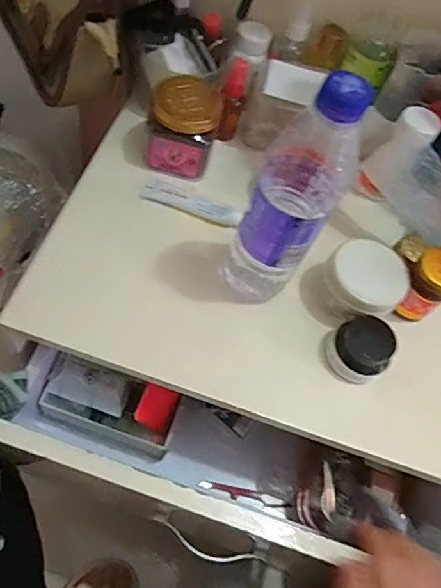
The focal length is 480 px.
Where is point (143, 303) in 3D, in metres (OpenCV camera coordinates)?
(-0.075, 0.009, 0.465)

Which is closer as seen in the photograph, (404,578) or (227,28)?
(404,578)

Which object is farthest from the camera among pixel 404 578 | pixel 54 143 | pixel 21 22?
pixel 54 143

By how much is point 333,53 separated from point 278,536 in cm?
47.4

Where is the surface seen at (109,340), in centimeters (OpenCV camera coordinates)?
(-10.7, 4.4, 46.0)

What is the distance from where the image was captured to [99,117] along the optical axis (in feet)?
2.266

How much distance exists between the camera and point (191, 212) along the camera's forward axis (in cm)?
49.7

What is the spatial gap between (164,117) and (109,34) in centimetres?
9.0

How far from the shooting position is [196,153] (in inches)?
19.58

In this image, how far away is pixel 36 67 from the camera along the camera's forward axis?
0.495 metres

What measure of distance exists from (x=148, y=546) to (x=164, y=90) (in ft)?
3.045

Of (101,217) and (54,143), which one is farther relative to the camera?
(54,143)

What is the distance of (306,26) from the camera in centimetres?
50.1

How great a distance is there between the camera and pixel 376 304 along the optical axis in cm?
44.6

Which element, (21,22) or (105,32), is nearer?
(105,32)

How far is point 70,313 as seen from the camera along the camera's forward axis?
17.53 inches

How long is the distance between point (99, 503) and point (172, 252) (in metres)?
0.720

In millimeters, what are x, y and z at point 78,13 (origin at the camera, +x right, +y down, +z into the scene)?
(-130, -258, 420)

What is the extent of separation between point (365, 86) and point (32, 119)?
52.2cm

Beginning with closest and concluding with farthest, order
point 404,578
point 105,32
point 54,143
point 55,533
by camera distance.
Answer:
point 404,578
point 105,32
point 54,143
point 55,533

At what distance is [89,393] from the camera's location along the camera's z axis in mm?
492

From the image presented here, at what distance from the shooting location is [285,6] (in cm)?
52.7

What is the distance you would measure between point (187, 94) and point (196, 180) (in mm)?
90
